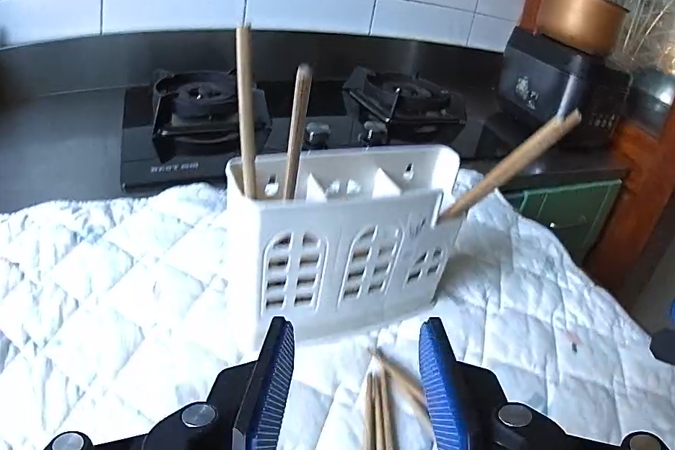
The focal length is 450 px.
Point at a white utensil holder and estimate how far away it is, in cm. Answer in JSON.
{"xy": [352, 254], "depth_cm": 32.3}
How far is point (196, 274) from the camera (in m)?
0.406
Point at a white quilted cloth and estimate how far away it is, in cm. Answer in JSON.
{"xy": [76, 316], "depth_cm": 32.9}
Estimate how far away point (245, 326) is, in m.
0.336
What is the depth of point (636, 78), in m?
1.017
